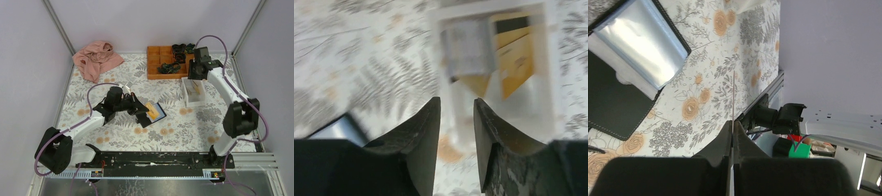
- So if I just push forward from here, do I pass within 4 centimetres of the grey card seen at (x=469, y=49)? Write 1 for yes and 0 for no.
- 0
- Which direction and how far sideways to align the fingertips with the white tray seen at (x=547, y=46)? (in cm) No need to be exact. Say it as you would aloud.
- eleven centimetres right
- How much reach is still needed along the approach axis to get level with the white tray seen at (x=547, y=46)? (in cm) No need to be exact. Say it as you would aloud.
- thirteen centimetres
